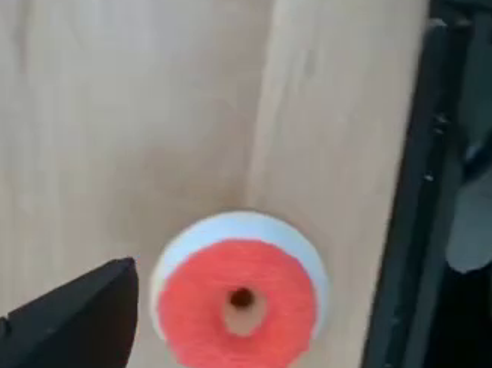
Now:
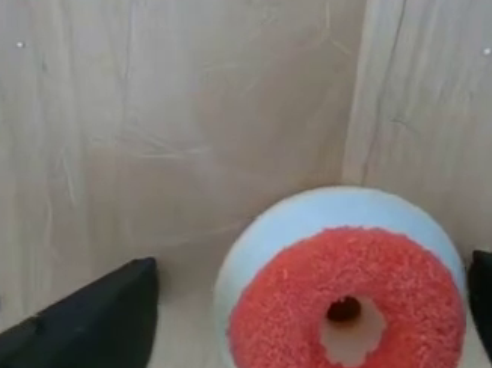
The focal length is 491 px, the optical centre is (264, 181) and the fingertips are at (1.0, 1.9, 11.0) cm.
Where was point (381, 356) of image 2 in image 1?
[262, 327]
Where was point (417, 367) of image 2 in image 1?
[284, 335]
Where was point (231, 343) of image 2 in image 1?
[159, 317]
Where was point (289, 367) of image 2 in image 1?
[197, 334]
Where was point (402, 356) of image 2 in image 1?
[274, 327]
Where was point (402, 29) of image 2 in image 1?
[287, 104]
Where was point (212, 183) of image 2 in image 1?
[153, 207]
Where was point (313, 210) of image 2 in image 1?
[218, 228]
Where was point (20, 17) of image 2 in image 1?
[21, 89]
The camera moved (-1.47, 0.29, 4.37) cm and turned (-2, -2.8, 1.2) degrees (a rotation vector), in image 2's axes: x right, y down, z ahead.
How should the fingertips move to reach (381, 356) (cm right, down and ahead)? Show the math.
In image 1: (262, 327)
Lens distortion: small
Corrected for the turn = (262, 327) rotated by (2, 2.8, -1.2) degrees = (289, 308)
Shift in x = 289 - 381 = -92 px
Pixels from centre = 289 - 264 = 25 px
Depth = (focal length * move right - pixels from centre * move ahead) / shift = (491 * (-1.47) - 25 * 4.37) / (-92) = (-721.77 - 109.25) / (-92) = -831.02 / (-92) = 9.0 cm
Right of the camera = (x - centre x) * depth / focal length = (381 - 264) * 9.0 / 491 = 2.1 cm
Down from the camera = (y - centre y) * depth / focal length = (356 - 181) * 9.0 / 491 = 3.2 cm
Offset = (right, down, depth) - fingertips = (2.1, 3.2, 9.0) - (1.0, 1.9, 11.0) = (1.1, 1.3, -2.0) cm
Would closing now pinch that exact spot? yes
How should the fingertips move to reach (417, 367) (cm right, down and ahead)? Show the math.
In image 1: (284, 335)
Lens distortion: small
Corrected for the turn = (284, 335) rotated by (2, 2.8, -1.2) degrees = (311, 316)
Shift in x = 311 - 417 = -106 px
Pixels from centre = 311 - 264 = 47 px
Depth = (focal length * move right - pixels from centre * move ahead) / shift = (491 * (-1.47) - 47 * 4.37) / (-106) = (-721.77 - 205.39) / (-106) = -927.16 / (-106) = 8.7 cm
Right of the camera = (x - centre x) * depth / focal length = (417 - 264) * 8.7 / 491 = 2.7 cm
Down from the camera = (y - centre y) * depth / focal length = (367 - 181) * 8.7 / 491 = 3.3 cm
Offset = (right, down, depth) - fingertips = (2.7, 3.3, 8.7) - (1.0, 1.9, 11.0) = (1.7, 1.4, -2.3) cm
Would closing now pinch that exact spot? maybe
